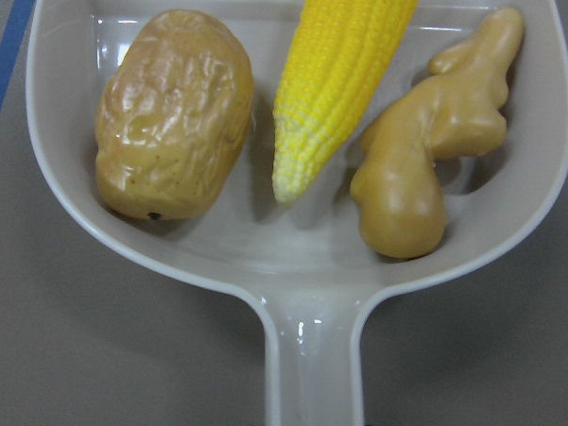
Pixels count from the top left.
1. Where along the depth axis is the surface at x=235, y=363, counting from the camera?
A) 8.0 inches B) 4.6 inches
A) 8.0 inches
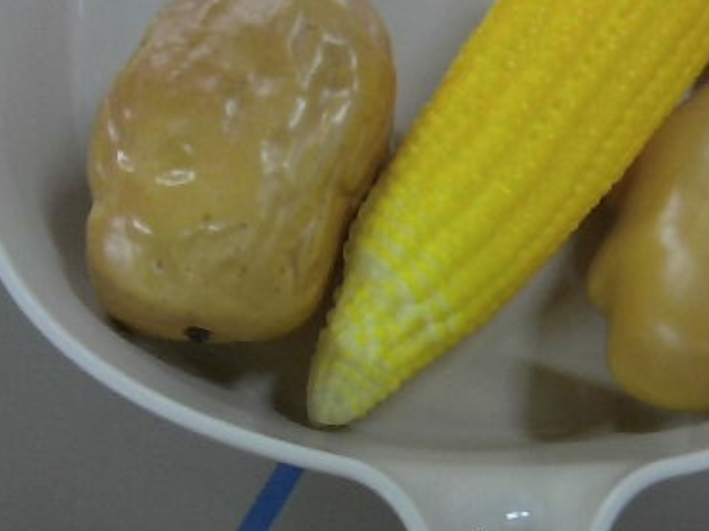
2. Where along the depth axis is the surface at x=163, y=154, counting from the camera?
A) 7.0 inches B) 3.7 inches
A) 7.0 inches
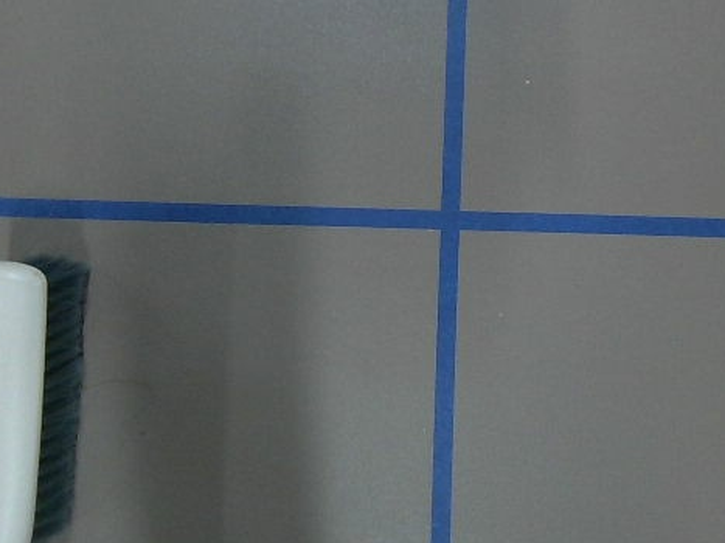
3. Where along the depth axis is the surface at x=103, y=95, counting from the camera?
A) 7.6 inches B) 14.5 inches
B) 14.5 inches
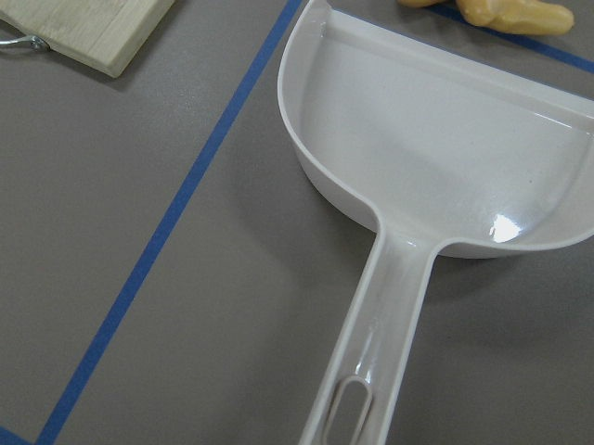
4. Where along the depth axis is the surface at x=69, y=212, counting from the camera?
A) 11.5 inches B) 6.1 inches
A) 11.5 inches
